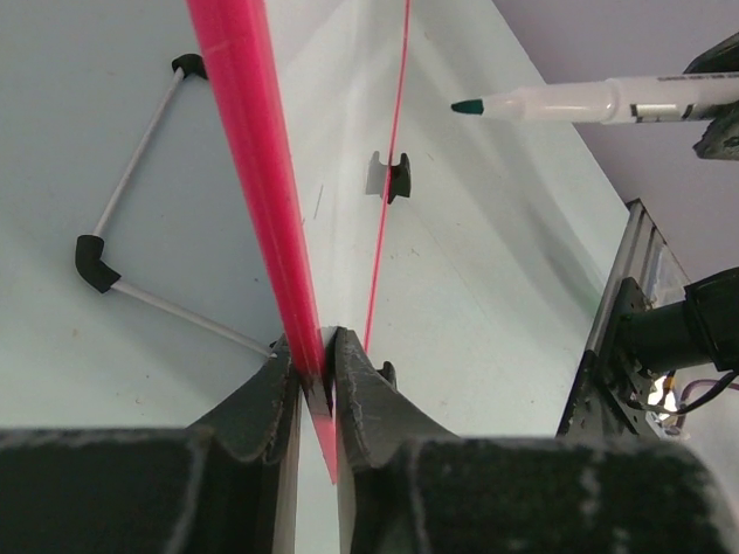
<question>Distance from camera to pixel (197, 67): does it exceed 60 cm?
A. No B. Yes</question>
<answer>A</answer>
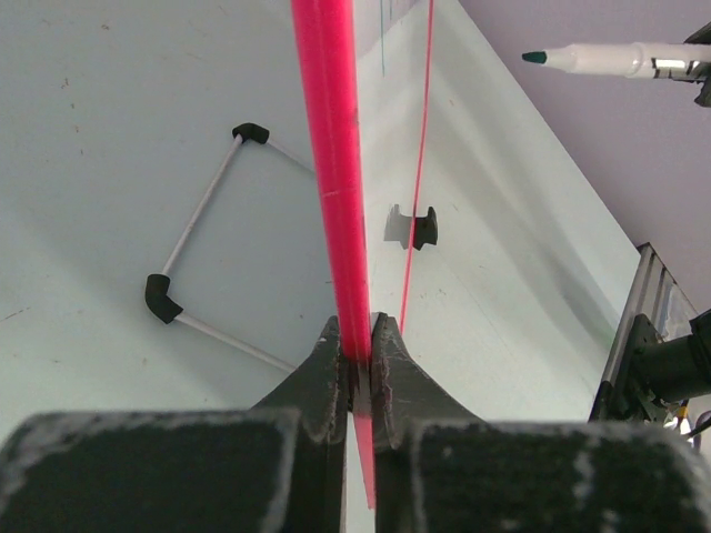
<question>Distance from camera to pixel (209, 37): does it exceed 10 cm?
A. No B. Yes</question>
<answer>B</answer>
